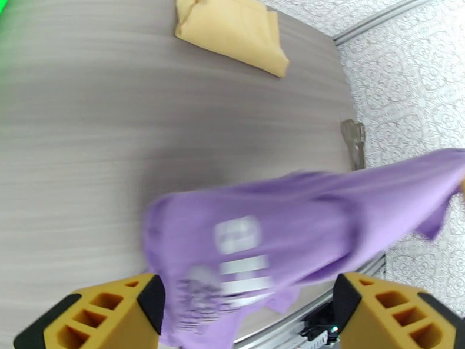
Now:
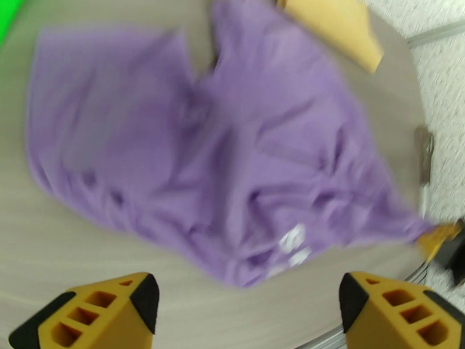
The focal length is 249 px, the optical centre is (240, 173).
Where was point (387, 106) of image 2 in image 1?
[303, 106]
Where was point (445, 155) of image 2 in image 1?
[382, 142]
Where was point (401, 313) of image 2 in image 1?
on the gripper
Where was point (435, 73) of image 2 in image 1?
[364, 65]
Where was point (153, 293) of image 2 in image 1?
on the gripper
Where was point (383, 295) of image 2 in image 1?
on the gripper
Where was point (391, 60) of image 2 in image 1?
[312, 61]
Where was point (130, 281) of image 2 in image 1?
on the gripper
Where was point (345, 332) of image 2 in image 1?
on the gripper
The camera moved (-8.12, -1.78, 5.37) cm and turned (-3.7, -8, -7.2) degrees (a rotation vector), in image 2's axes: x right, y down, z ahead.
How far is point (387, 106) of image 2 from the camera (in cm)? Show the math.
Same point in image 1: (303, 106)
Lens distortion: too large to triangulate
Depth ≈ 45.7 cm
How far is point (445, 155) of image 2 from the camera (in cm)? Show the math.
Same point in image 1: (382, 142)
Lens distortion: too large to triangulate
Depth ≈ 53.3 cm
